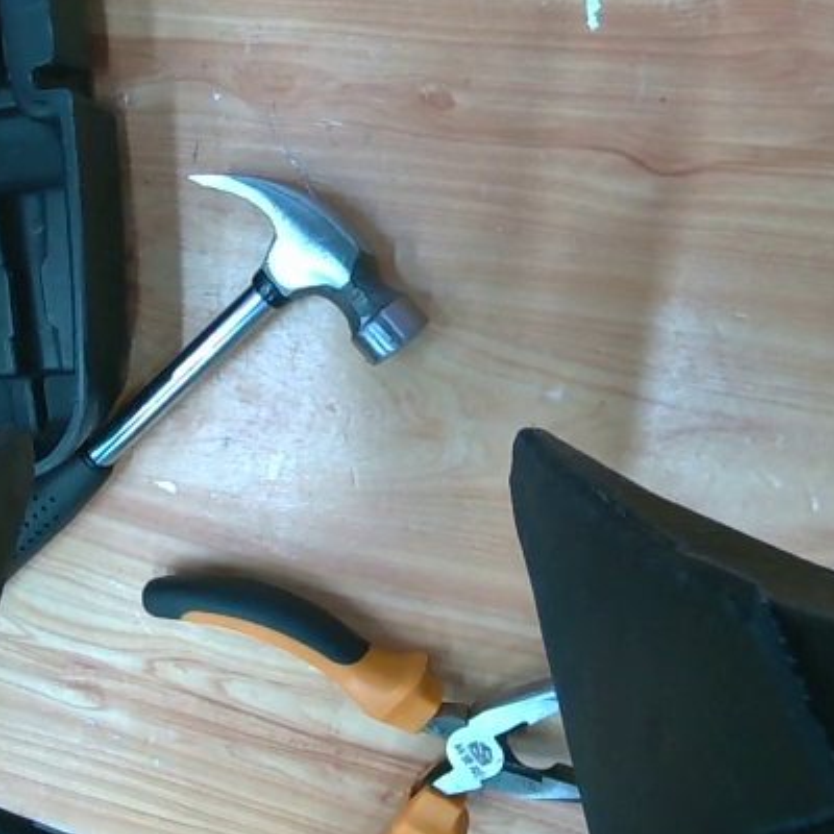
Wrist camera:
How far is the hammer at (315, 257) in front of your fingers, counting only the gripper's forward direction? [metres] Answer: 0.08 metres
